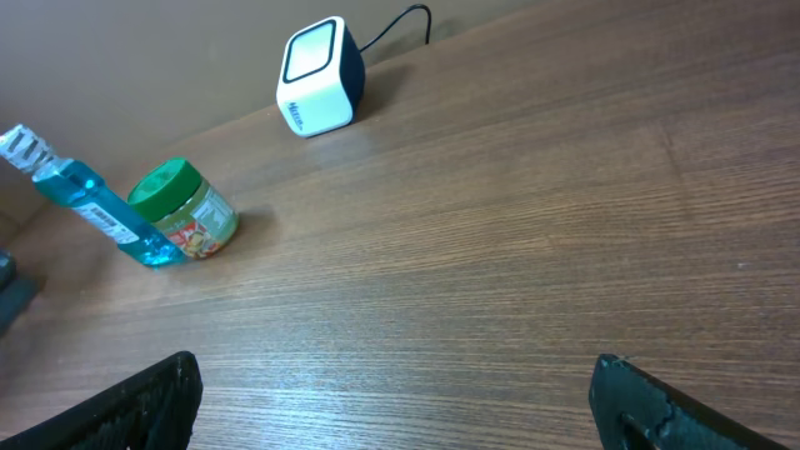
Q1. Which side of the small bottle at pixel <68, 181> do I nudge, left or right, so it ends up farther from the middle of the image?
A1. Right.

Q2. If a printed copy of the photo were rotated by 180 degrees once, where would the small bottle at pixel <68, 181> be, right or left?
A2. Right.

